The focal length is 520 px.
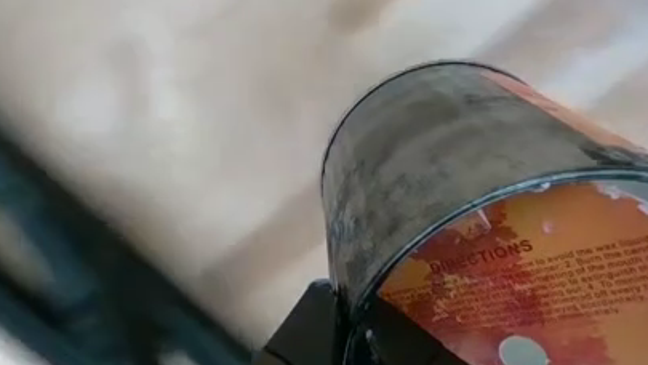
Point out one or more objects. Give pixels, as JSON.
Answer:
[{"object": "glass jar", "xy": [517, 237]}]

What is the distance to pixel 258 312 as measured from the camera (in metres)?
0.249

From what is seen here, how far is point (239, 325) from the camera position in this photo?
0.251m

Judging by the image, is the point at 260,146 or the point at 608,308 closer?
the point at 608,308

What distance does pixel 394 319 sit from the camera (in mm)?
85

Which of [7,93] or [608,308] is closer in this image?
[608,308]

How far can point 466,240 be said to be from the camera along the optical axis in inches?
4.87

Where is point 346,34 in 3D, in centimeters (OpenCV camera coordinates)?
(0.8, -5.6, 20.3)

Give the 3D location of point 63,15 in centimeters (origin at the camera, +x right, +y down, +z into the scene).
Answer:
(-10.2, -6.5, 19.6)

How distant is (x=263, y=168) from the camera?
8.72 inches

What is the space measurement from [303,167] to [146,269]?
3.19 inches

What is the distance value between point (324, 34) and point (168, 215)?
0.337 feet

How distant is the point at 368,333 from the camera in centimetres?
8.0

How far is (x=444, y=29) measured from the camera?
20.4cm

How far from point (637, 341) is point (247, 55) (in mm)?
157

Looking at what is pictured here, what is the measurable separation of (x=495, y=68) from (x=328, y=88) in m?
0.065

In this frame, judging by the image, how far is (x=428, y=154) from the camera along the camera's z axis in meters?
0.105

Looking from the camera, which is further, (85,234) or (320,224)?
(320,224)
